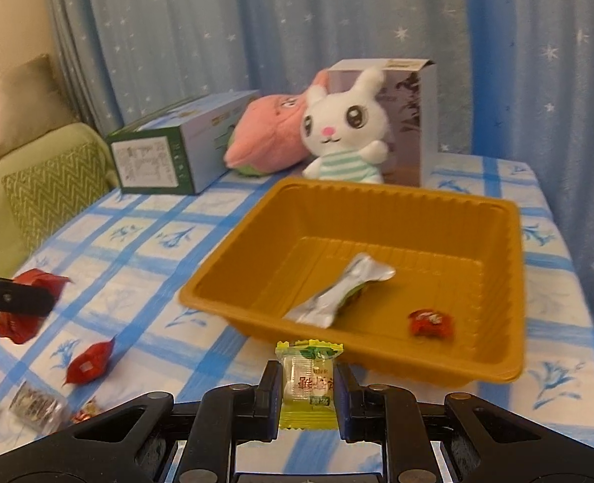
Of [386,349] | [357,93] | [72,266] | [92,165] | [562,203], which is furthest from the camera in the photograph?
[92,165]

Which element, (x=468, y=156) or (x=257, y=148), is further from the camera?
(x=468, y=156)

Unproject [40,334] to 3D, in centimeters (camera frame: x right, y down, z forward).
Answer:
(-33.0, 10.8, 38.7)

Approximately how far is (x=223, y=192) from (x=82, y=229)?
27.2 cm

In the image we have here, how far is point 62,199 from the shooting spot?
1167 millimetres

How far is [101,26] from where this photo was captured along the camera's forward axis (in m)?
1.12

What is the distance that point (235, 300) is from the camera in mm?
354

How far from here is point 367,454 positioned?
230 mm

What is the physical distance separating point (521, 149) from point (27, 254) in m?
1.61

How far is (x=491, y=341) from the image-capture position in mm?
250

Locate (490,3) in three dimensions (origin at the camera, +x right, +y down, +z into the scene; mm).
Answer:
(339, -440, 508)

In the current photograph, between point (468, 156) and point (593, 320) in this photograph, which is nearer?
point (593, 320)

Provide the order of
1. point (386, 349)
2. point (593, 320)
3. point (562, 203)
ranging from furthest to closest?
point (562, 203) → point (593, 320) → point (386, 349)

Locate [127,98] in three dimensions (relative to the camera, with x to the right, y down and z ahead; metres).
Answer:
(-0.656, -0.570, 1.284)

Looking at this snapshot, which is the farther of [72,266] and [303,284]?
[72,266]

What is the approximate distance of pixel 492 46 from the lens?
54.7 cm

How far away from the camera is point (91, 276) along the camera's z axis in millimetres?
473

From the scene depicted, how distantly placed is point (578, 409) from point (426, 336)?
0.501 ft

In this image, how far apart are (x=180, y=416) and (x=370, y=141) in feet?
1.40

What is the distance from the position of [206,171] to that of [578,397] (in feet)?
2.04

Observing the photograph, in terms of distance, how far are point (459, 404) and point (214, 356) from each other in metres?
0.29

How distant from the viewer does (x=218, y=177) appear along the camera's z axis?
0.67 m

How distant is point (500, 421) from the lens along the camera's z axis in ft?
0.23
